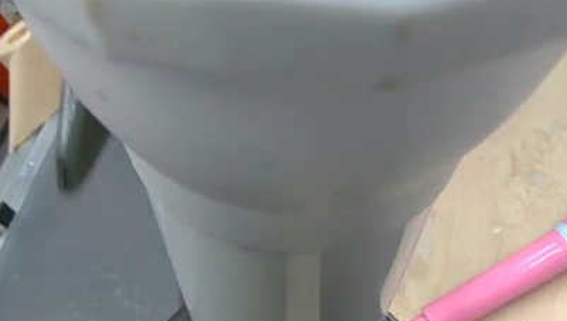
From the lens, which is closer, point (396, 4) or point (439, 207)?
point (396, 4)

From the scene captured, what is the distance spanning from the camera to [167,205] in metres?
0.069

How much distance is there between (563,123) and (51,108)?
0.760 m

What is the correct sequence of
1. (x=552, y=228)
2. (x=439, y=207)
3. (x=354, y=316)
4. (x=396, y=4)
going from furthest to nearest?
(x=439, y=207) → (x=552, y=228) → (x=354, y=316) → (x=396, y=4)

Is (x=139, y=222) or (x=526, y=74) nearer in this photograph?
(x=526, y=74)

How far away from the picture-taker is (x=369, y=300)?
0.085 metres

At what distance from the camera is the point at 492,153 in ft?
2.087

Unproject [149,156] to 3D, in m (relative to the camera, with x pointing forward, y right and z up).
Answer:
(0.059, -0.013, 0.000)

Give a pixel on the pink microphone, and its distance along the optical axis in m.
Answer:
[532,265], 0.499 m

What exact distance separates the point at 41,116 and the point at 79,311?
0.417 m

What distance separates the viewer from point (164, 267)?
0.694 meters

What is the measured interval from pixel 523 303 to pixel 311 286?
494 millimetres

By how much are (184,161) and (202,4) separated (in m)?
0.017

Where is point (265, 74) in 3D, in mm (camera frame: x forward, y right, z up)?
(46, -1, 6)

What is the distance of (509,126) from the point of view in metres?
0.652

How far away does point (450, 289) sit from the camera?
549 millimetres

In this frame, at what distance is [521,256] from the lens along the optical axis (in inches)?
20.05

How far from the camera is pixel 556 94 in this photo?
657mm
